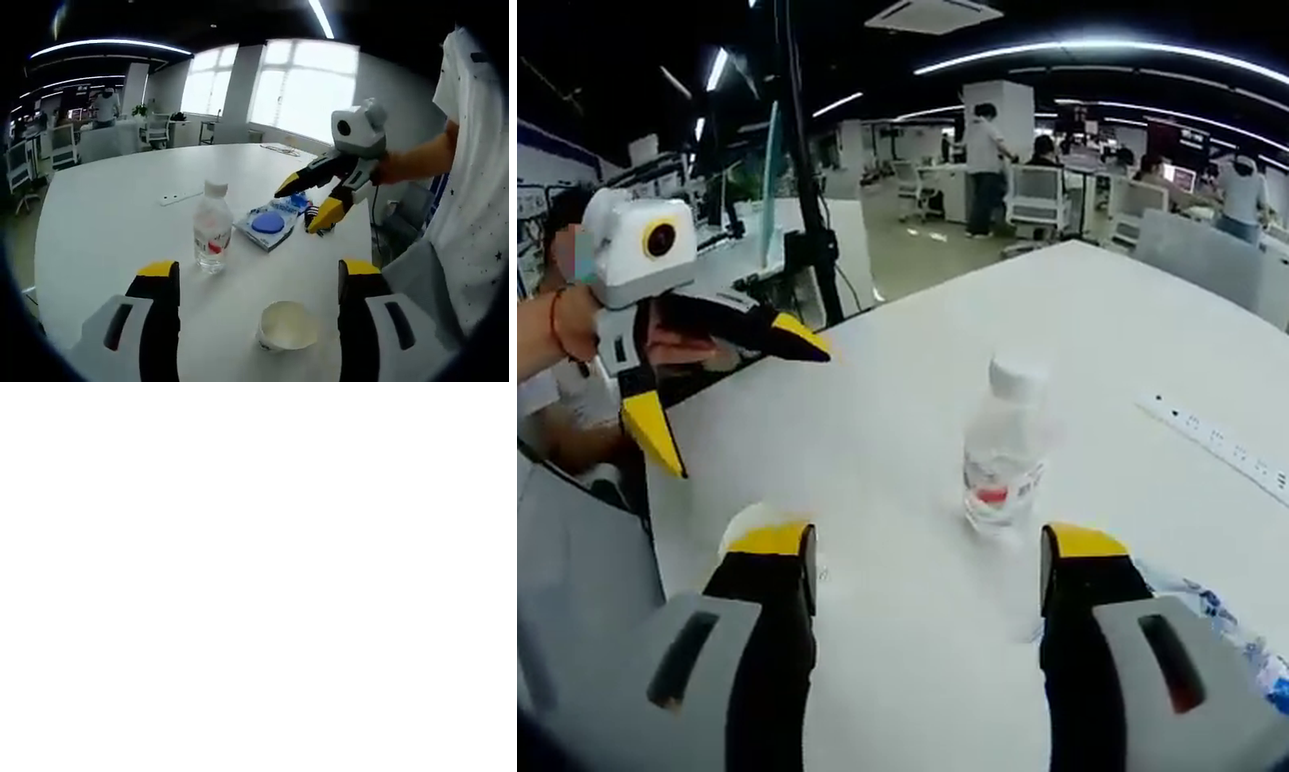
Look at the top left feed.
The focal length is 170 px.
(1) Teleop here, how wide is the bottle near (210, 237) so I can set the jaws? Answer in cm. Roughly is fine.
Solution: 6 centimeters.
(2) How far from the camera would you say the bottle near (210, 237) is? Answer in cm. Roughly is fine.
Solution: 23 centimeters.
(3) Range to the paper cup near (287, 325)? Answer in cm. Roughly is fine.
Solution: 16 centimeters.
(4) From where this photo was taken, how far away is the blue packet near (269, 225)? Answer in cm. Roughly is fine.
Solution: 43 centimeters.
